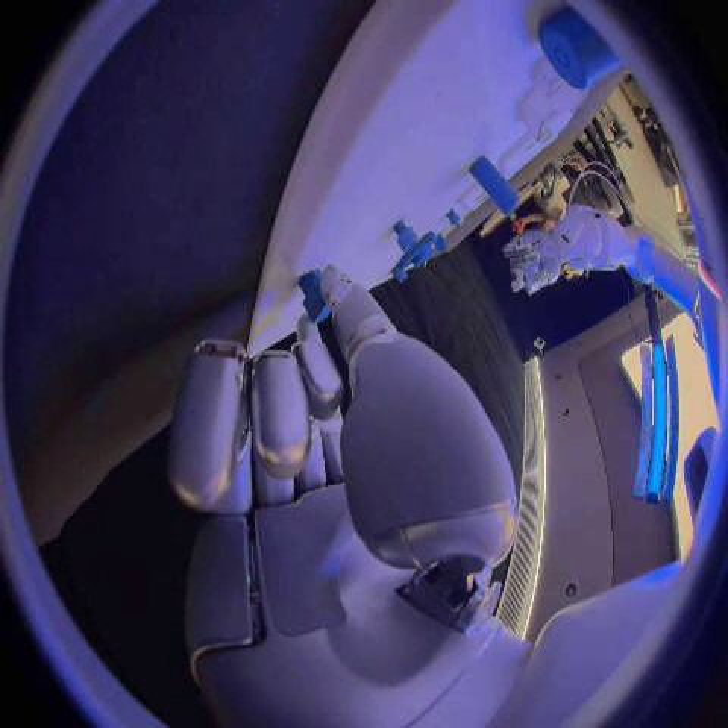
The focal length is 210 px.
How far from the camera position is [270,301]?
12.0cm

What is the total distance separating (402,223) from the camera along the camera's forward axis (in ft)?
0.39

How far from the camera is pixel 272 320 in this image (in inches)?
5.78

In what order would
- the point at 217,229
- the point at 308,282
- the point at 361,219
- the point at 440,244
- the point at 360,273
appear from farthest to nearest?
the point at 440,244 > the point at 360,273 > the point at 308,282 > the point at 361,219 > the point at 217,229

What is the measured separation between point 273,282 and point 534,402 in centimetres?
273.8

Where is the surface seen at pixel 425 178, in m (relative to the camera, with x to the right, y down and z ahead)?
(0.036, -0.079, 0.089)

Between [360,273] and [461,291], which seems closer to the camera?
[360,273]

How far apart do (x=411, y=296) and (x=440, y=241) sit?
27.67 inches

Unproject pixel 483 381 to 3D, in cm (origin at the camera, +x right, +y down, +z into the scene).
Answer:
(84.5, 10.8, 123.1)

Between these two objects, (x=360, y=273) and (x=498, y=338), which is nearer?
(x=360, y=273)

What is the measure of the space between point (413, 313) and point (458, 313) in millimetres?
552

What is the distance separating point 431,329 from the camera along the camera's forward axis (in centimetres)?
100.9

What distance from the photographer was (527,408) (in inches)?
70.31

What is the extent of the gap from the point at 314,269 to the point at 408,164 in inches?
2.78

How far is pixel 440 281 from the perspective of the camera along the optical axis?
127.7cm

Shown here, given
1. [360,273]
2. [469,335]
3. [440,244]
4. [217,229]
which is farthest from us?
[469,335]

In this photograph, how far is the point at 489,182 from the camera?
0.343 ft

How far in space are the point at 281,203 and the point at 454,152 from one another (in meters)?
0.09

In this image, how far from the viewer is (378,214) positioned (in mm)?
95

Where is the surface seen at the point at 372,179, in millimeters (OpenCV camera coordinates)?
(5, -55, 66)

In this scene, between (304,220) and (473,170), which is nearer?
(304,220)

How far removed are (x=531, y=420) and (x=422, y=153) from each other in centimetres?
248.1

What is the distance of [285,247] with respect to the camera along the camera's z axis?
82 mm
